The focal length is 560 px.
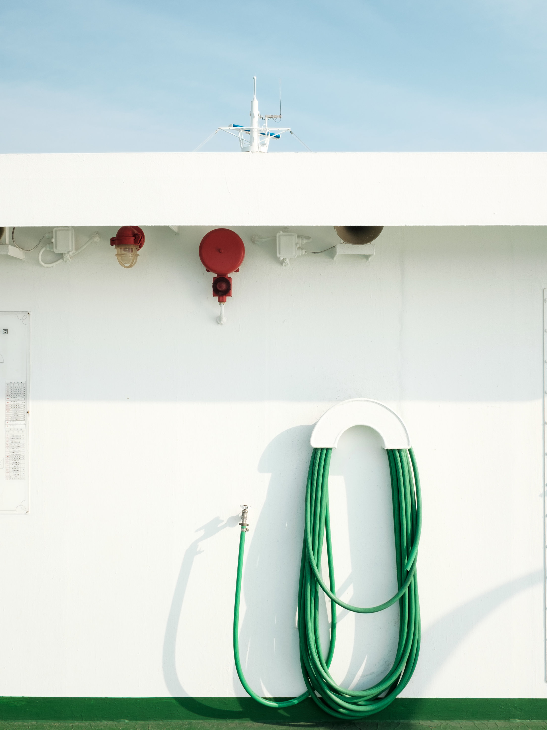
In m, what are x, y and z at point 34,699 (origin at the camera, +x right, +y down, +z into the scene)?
(-1.08, 1.51, 2.55)

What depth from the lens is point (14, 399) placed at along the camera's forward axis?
2.59m

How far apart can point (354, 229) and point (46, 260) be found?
55.5 inches

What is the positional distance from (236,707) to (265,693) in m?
0.15

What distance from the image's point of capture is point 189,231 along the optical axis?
2607 millimetres

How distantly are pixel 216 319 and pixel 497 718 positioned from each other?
2215 millimetres

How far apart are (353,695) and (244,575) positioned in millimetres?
676

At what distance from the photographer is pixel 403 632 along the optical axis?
7.95 ft

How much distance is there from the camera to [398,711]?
2.54m

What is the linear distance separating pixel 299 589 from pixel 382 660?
510 millimetres

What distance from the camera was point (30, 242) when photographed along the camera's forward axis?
8.59 ft

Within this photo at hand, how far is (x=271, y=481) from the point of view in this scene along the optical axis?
8.41 feet

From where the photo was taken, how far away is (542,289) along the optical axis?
2.58 meters

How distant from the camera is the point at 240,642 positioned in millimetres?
2534

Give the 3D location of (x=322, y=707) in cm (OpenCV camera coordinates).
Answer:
(22, 151, 248)

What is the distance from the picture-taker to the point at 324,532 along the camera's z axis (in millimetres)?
2525

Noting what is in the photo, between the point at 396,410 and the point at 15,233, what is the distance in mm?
1932

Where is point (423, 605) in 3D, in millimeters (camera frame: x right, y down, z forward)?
(683, 1093, 2545)
